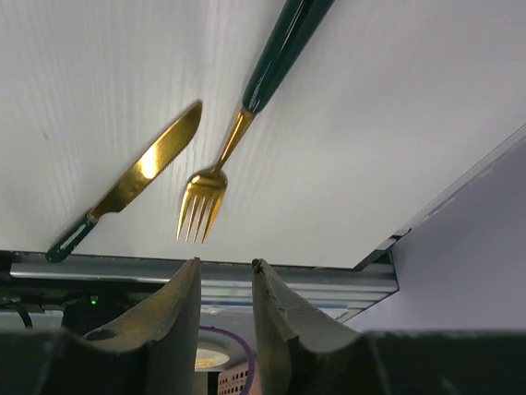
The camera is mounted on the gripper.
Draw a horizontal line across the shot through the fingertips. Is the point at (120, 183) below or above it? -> Above.
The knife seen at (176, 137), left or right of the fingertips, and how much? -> Left 2.5 centimetres.
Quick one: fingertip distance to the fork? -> Around 9.4 centimetres.
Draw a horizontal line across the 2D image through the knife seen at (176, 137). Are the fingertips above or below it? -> Below.
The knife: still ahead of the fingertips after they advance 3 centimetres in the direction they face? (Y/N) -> Y.
